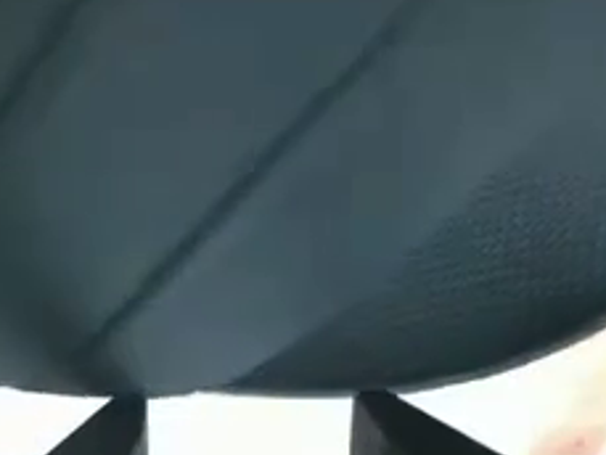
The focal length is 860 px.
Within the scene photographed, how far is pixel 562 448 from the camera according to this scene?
0.648ft

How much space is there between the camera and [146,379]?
11.5 centimetres

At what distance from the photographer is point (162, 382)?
117mm

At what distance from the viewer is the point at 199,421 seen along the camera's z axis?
0.172 m

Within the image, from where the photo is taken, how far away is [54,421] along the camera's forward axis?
6.40 inches

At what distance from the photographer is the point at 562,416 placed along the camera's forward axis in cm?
19.1
